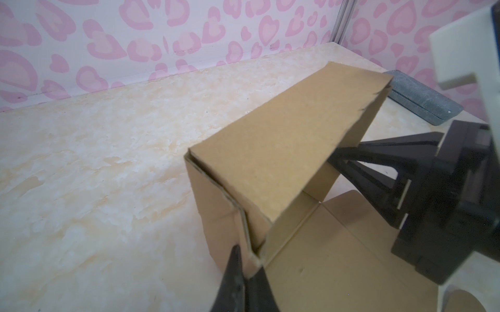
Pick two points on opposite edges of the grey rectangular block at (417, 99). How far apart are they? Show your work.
Physical size ≈ 6.7 cm
Edges: (411, 111), (426, 85)
Size in pixels = sqrt((426 - 411)^2 + (111 - 85)^2) = 30 px
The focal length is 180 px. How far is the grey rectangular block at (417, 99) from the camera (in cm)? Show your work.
Distance = focal length * physical size / size in pixels = 180 * 6.7 / 30 = 40.2 cm
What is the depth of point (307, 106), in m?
0.115
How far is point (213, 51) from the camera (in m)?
0.505
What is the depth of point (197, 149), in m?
0.090
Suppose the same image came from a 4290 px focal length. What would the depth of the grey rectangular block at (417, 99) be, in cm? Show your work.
Distance = focal length * physical size / size in pixels = 4290 * 6.7 / 30 = 958.1 cm
